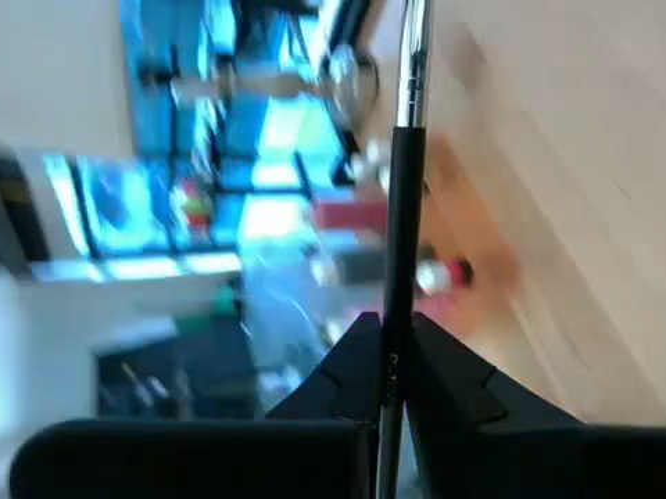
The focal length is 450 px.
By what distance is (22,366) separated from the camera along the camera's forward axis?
13.488ft

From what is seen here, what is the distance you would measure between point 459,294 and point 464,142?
0.613ft

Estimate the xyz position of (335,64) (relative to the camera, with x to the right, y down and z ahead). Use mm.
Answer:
(4, -312, 757)

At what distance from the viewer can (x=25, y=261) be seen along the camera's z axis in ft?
13.71

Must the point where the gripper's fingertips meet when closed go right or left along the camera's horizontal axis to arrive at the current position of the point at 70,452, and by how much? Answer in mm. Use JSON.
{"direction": "left", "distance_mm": 34}

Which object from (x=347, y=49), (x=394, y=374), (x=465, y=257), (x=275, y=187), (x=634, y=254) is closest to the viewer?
(x=394, y=374)

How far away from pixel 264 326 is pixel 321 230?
4.18 metres

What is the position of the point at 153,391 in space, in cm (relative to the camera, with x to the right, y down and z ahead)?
(-136.5, 108.2, 343.4)

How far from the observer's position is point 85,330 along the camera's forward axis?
4489 millimetres

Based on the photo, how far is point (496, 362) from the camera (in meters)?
0.51

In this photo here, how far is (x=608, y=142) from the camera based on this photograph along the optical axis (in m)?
0.37

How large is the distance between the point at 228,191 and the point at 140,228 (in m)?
1.78

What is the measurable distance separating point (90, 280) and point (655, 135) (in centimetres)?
521.8

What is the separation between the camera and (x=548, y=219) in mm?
430

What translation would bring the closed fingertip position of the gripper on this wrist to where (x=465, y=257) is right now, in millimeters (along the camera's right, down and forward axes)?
(149, -11, 436)

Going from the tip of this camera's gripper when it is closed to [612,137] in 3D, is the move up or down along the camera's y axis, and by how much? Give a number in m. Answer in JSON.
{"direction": "up", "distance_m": 0.113}

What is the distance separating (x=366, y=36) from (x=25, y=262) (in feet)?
14.81

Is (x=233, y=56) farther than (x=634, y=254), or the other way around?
(x=233, y=56)

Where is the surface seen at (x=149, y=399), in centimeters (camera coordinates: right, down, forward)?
(-138.5, 113.6, 340.6)

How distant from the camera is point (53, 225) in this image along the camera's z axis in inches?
164.47

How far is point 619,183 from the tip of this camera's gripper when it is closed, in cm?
34.5

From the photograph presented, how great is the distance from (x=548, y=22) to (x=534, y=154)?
12.2cm

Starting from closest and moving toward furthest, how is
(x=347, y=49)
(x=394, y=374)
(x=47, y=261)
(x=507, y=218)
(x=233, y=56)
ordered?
(x=394, y=374) → (x=507, y=218) → (x=347, y=49) → (x=233, y=56) → (x=47, y=261)

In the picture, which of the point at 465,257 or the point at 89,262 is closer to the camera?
the point at 465,257

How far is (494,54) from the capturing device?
48.0cm

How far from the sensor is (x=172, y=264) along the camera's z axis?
15.975ft

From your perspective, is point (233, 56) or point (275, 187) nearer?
point (233, 56)
